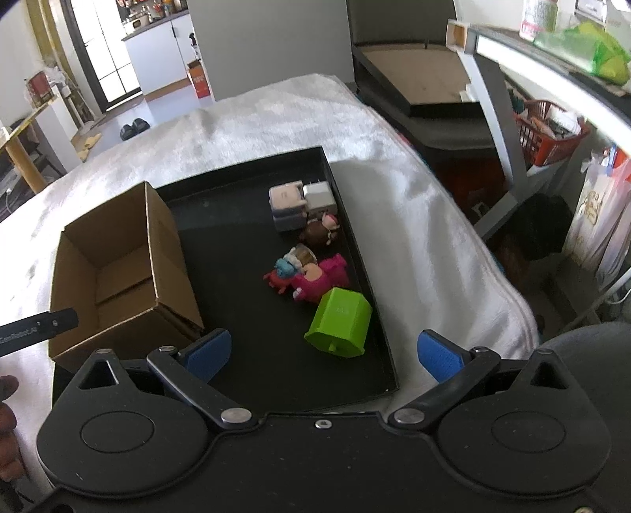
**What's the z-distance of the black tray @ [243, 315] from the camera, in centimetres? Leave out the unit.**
29.0

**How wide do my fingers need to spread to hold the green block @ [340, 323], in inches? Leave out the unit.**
1.8

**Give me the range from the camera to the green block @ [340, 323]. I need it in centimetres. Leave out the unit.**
23.4

